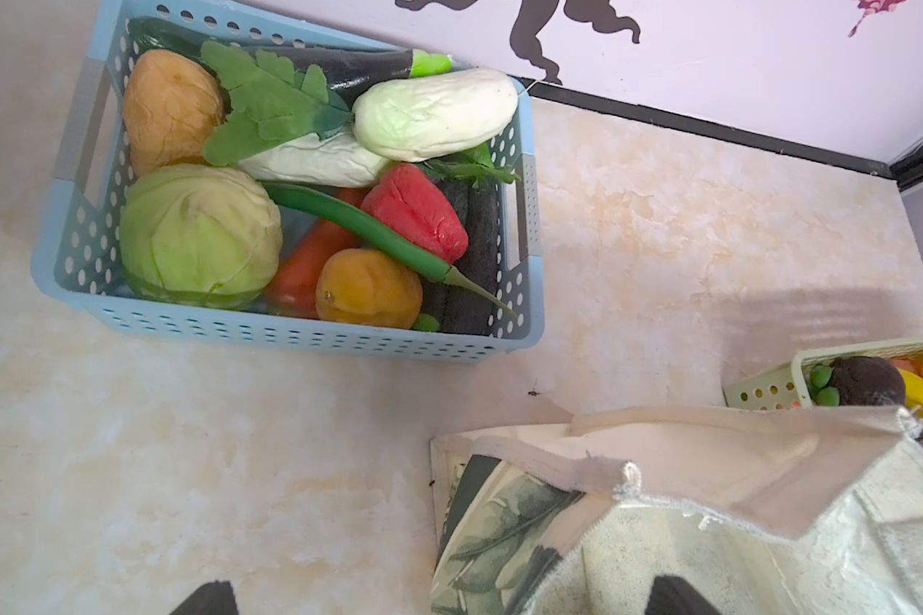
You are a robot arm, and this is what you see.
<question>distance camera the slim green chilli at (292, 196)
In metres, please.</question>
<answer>~0.345 m</answer>
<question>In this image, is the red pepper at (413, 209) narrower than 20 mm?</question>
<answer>no</answer>
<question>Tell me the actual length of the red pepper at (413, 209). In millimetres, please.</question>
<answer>~74 mm</answer>
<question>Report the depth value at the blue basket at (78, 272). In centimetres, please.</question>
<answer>~27.7 cm</answer>
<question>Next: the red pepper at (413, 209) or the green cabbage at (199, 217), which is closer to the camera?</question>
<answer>the green cabbage</answer>
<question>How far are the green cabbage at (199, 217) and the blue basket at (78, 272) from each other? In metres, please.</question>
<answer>~0.076 m</answer>
